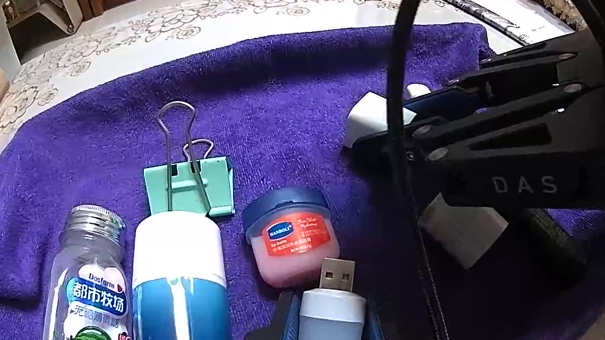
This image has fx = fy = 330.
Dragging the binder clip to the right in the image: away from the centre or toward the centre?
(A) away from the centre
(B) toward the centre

(B)

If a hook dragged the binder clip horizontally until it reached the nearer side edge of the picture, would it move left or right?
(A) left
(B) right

(A)

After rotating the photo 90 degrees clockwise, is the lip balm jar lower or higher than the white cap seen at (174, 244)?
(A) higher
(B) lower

(B)

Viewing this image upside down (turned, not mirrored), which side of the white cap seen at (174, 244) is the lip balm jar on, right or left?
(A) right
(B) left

(B)

